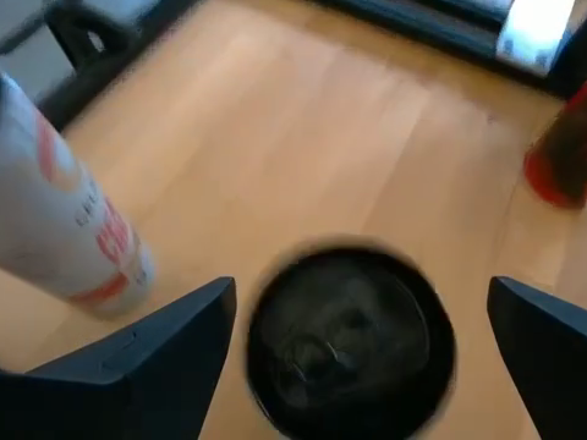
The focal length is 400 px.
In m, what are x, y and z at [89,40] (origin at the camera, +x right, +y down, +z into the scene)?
(-0.173, -0.153, 0.349)

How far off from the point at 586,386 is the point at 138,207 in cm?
28.1

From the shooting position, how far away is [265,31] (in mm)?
379

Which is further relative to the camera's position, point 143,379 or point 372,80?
point 372,80

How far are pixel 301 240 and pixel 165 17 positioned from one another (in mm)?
254

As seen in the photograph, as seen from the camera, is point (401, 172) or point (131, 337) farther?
point (401, 172)

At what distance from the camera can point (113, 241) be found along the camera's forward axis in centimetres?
20.5

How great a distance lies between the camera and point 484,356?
0.24m

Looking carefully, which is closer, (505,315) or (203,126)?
(505,315)

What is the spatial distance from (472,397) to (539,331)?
186 mm

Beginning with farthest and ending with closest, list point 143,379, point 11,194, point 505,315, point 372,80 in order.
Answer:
point 372,80 → point 11,194 → point 505,315 → point 143,379

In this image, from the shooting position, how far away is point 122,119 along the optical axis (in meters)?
0.33

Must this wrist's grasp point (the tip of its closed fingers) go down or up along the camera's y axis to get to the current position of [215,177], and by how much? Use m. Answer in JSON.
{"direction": "up", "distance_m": 0.052}

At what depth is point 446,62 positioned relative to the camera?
0.36 m

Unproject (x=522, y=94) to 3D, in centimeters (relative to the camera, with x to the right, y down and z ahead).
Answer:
(21.0, -11.5, 34.7)

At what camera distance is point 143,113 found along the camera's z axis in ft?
1.09

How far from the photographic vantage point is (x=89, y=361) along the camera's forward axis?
0.06 meters

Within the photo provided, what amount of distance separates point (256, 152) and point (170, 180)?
2.67 inches

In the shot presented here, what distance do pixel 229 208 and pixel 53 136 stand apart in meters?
0.14

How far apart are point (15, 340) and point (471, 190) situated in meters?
0.33

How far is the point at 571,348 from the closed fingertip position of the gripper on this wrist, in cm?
5.2

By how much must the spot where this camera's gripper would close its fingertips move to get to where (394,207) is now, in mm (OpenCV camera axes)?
(58, -30, 186)

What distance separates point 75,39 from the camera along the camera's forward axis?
1.161 feet

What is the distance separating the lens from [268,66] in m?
0.36

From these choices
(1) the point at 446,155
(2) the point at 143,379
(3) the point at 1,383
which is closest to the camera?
(3) the point at 1,383

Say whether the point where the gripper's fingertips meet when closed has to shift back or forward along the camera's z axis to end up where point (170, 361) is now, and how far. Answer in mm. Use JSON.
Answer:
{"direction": "back", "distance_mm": 36}

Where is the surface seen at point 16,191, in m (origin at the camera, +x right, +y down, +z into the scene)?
(-0.095, -0.010, 0.142)
